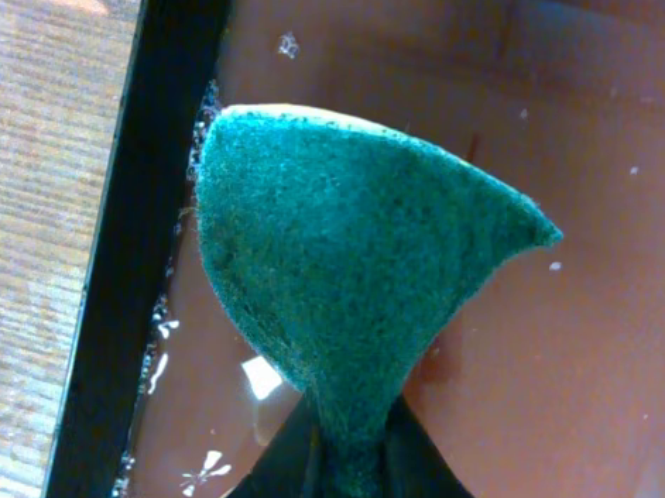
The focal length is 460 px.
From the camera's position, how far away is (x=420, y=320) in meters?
0.076

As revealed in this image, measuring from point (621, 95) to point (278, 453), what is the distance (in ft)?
0.428

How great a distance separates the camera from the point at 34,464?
164 millimetres

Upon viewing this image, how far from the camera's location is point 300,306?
7.7 centimetres

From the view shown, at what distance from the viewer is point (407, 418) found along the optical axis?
0.251ft

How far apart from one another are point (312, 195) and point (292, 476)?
0.041 meters

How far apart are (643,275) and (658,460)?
0.058 metres

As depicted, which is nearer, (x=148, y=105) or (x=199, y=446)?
(x=148, y=105)

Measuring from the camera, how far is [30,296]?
156 millimetres

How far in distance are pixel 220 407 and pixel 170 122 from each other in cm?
8.8

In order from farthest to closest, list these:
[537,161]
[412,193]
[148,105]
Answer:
[537,161] > [148,105] > [412,193]

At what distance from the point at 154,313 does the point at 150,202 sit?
38 millimetres

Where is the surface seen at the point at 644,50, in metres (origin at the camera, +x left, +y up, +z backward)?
(-0.087, 0.056, -0.124)

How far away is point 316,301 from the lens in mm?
76

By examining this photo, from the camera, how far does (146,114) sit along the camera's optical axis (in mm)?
110

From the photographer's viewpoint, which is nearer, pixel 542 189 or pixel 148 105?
pixel 148 105

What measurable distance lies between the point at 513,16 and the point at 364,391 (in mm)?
112

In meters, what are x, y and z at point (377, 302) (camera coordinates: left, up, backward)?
(-0.007, -0.009, -0.075)

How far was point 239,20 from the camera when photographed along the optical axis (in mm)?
132

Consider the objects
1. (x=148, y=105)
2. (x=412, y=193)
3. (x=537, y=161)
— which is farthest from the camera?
(x=537, y=161)

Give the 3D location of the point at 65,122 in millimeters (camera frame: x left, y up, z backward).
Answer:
(84, 40, -148)

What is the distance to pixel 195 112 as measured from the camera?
130 millimetres

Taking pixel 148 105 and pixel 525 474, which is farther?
pixel 525 474
